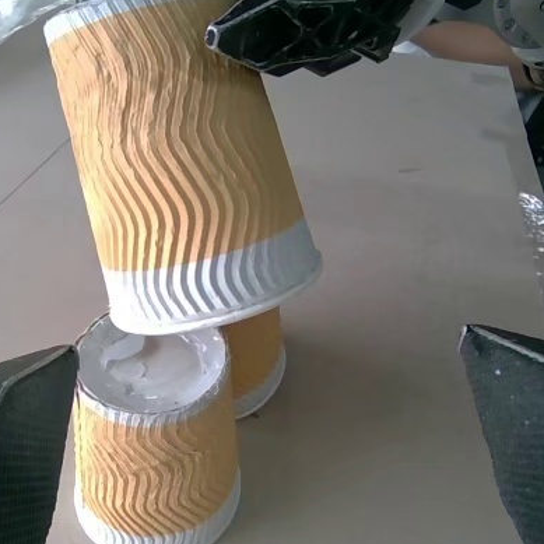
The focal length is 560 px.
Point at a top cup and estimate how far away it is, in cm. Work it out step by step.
Pixel: (202, 232)
Edges: (82, 179), (277, 134)
Span in pixels = sqrt((277 - 82)^2 + (179 - 134)^2) = 200 px
Physical span ≈ 5.6 cm
Depth = focal length * physical span / span in pixels = 560 * 5.6 / 200 = 15.7 cm
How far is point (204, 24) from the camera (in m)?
0.139
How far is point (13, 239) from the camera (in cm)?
36.1
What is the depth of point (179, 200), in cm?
14.7
